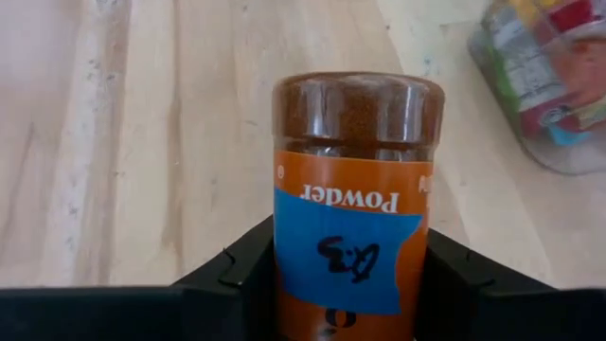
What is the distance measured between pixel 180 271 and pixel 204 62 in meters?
0.17

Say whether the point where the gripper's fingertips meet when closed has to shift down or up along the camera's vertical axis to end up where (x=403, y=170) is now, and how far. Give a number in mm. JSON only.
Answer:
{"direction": "up", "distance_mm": 19}

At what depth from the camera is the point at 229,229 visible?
0.681ft

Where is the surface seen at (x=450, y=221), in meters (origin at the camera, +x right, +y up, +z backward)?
(0.099, -0.033, -0.207)

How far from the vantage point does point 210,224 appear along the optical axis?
209mm

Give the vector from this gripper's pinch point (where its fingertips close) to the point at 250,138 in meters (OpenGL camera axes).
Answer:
(-0.053, 0.044, -0.126)

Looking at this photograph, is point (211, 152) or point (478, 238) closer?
point (478, 238)

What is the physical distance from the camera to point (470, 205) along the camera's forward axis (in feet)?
0.69

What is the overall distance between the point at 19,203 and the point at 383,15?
333mm

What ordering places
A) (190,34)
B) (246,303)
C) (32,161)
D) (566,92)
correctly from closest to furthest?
(246,303) → (566,92) → (32,161) → (190,34)

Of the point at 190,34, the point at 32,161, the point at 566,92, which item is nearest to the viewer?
the point at 566,92

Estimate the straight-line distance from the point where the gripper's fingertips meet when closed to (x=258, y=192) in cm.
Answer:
11.7

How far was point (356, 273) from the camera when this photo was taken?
68 millimetres

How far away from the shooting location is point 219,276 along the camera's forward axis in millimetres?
62

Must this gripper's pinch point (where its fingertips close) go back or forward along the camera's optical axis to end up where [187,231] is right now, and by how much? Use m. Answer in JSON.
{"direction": "forward", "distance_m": 0.099}

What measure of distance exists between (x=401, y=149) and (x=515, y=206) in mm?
192

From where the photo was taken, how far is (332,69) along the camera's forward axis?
0.26 meters

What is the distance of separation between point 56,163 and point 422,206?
27.0cm

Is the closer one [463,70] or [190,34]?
[463,70]

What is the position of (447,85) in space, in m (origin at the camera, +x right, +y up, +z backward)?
(0.118, 0.071, -0.252)

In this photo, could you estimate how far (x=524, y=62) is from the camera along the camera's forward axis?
0.695ft

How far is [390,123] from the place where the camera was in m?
0.07

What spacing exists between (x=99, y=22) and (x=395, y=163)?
13.42 inches

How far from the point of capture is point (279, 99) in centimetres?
7.6

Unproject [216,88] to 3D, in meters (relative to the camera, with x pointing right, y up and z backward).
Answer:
(-0.074, 0.070, -0.255)

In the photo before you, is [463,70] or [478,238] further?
[463,70]

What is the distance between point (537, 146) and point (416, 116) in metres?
0.22
